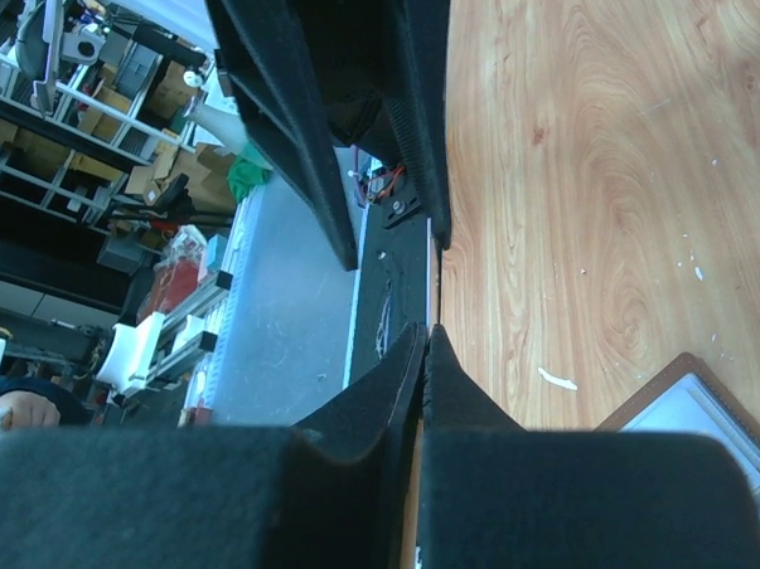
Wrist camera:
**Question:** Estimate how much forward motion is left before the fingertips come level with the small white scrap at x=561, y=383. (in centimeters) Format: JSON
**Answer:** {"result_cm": 8.1}

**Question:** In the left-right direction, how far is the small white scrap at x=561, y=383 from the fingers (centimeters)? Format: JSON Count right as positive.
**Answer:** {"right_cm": 7.6}

